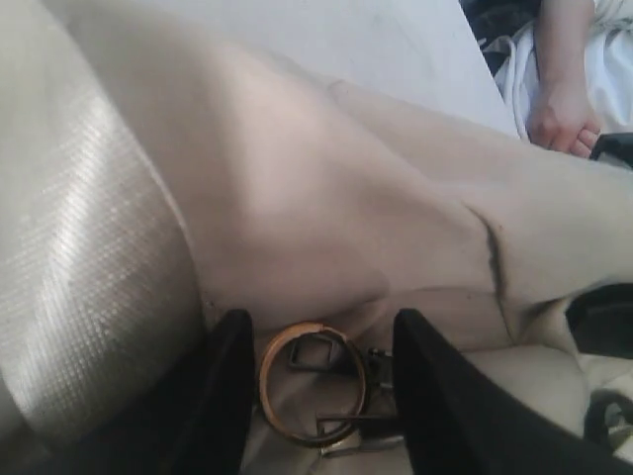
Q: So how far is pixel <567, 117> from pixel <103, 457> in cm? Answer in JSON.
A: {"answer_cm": 72}
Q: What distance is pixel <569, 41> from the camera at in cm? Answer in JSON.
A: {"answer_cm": 71}
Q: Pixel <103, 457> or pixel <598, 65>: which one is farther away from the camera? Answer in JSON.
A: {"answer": "pixel <598, 65>"}
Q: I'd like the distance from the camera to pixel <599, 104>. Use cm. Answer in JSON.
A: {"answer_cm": 72}
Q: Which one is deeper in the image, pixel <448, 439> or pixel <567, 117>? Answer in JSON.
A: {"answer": "pixel <567, 117>"}
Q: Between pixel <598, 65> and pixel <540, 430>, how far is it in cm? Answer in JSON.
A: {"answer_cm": 81}
